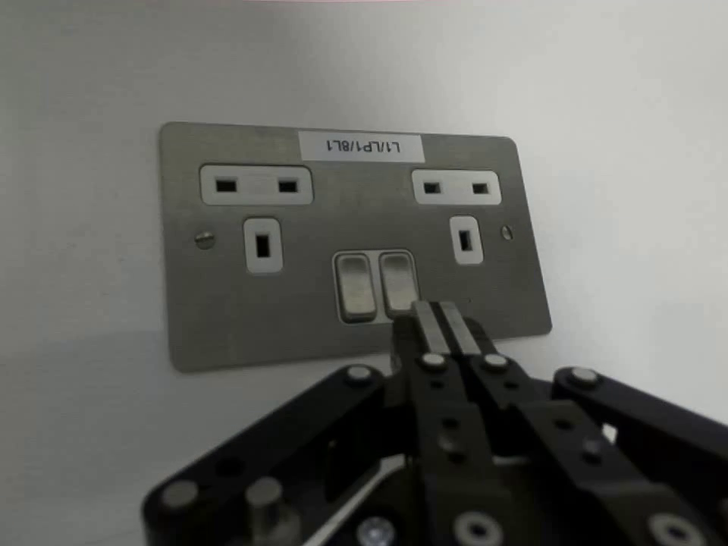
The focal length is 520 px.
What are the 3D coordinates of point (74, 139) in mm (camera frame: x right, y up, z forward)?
(-95, 44, 165)

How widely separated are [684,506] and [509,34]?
0.719 ft

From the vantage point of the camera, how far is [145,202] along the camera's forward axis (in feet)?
0.551

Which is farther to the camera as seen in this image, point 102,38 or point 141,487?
point 102,38

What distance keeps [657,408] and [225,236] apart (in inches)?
5.16

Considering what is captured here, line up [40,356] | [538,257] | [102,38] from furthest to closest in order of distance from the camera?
1. [538,257]
2. [102,38]
3. [40,356]

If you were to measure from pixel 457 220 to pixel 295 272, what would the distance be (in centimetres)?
7.0

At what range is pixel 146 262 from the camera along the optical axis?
16.4cm

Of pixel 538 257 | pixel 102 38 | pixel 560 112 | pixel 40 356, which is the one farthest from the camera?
pixel 560 112

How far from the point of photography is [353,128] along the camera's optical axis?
0.202 meters

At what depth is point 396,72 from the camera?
215 millimetres

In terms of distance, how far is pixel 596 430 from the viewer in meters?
0.097

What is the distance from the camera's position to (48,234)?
0.511 ft

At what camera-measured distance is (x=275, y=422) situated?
0.334 feet

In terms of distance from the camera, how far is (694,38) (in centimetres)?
28.7

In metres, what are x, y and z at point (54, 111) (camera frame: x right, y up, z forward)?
(-0.102, 0.053, 0.164)

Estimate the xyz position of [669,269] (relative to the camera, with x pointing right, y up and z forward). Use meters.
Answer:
(0.137, 0.002, 0.242)

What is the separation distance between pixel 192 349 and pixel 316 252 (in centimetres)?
5.4

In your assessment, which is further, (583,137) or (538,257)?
(583,137)

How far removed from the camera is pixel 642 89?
0.864 ft

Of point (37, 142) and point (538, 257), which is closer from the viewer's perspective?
point (37, 142)

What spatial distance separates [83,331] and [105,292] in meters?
0.013

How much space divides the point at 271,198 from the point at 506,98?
0.119 m
